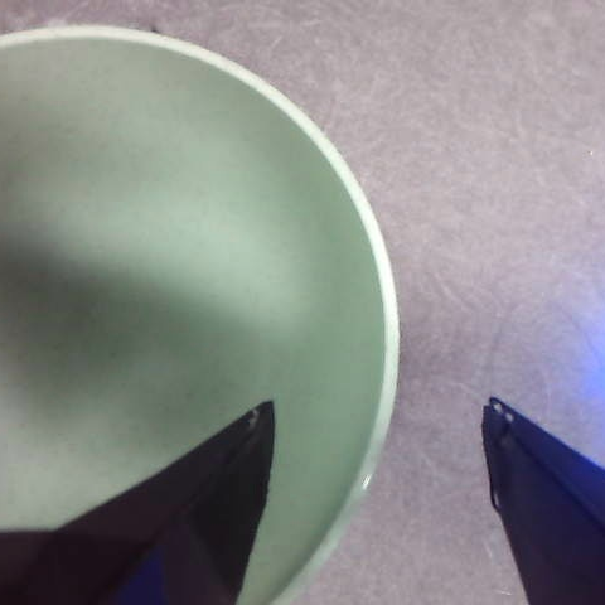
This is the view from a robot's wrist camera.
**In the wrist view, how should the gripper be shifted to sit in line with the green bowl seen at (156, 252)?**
left 8.6 centimetres and up 1.3 centimetres

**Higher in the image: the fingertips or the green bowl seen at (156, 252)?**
the green bowl seen at (156, 252)

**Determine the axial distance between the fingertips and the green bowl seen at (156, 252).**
approx. 9.9 centimetres

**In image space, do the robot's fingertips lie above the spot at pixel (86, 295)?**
no

